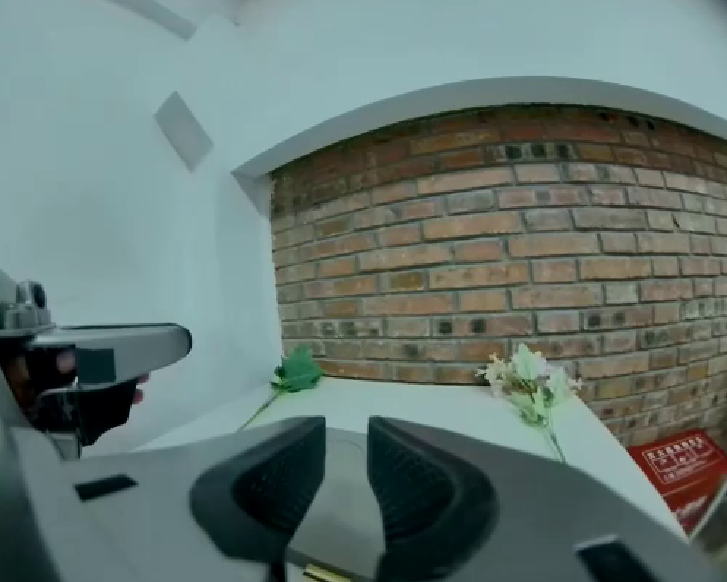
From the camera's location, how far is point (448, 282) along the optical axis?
1.680ft

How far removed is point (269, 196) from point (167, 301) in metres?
0.48

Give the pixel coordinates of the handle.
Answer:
(325, 578)

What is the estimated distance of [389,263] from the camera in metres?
0.56

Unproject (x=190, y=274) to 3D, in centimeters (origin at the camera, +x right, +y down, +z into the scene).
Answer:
(-51.4, -5.8, 54.9)

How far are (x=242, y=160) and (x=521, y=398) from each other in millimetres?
894

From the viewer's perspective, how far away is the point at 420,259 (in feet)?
1.76

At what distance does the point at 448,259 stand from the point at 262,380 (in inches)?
24.53

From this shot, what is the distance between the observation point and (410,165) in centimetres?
53.7

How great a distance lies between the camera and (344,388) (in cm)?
54.6

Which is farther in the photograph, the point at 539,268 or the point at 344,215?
the point at 344,215

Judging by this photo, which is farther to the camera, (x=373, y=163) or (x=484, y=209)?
(x=373, y=163)

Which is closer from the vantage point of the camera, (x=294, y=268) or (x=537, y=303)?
(x=537, y=303)

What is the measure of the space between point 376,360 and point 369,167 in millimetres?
531

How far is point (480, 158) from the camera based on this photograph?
0.47m

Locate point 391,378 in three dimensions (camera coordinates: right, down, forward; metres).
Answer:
(0.077, 0.232, 0.563)

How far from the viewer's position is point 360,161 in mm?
583

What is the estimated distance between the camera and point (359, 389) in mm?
533
